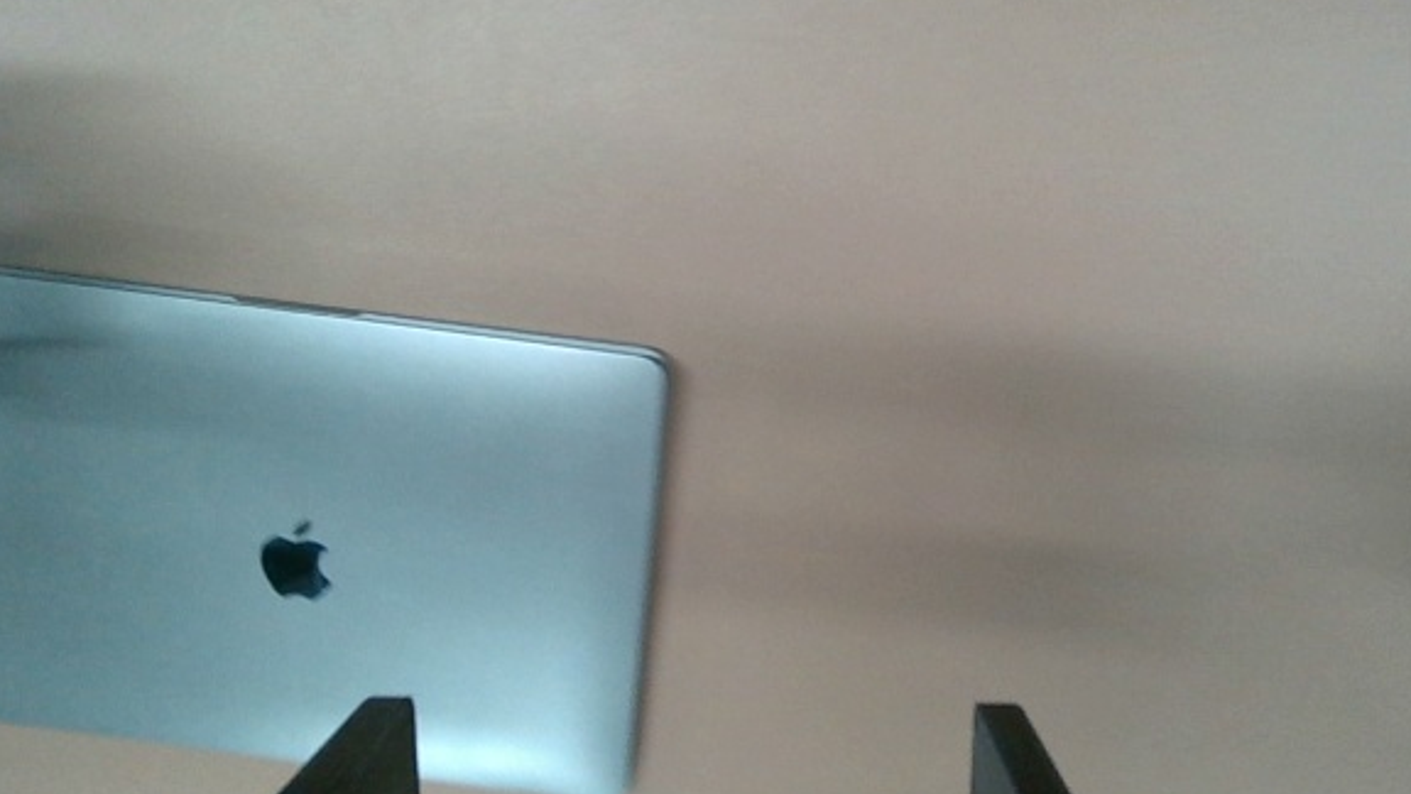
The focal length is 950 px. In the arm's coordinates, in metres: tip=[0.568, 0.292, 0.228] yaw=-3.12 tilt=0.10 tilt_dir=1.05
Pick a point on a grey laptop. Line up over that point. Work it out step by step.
Grey laptop: pixel (265, 515)
Going straight down, the gripper lands at: (763, 408)
Error right in the picture ≈ -0.213 m
Error up in the picture ≈ -0.044 m
Picture right, in the arm's axes = (cos(yaw), sin(yaw)) = (cos(-3.12), sin(-3.12)) = (-1.000, -0.022)
Picture up, in the arm's axes = (-sin(yaw), cos(yaw)) = (0.022, -1.000)
Move = error right × picture right + error up × picture up = -0.213 × (-1.000, -0.022) + (-0.044) × (0.022, -1.000) = (0.212, 0.049) m
Target = tip + move = (0.568, 0.292) + (0.212, 0.049) = (0.780, 0.341) m
Length of the move = √(0.212² + 0.049²) = 0.218 m
Lined up before moving (within 0.02 m)? 0.218 ≥ 0.02, so no
